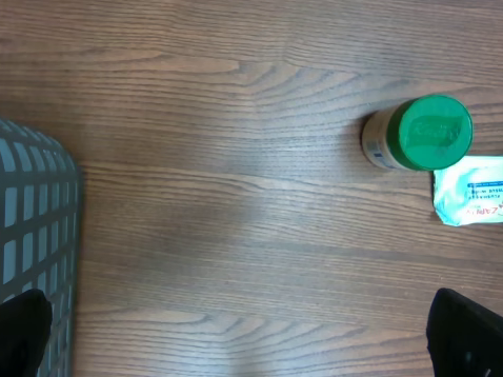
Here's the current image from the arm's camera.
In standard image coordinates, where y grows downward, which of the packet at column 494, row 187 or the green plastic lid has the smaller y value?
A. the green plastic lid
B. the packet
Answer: A
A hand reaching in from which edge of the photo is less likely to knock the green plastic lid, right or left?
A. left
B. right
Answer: A
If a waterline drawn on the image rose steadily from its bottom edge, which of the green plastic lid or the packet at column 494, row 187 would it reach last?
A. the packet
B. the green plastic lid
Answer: B
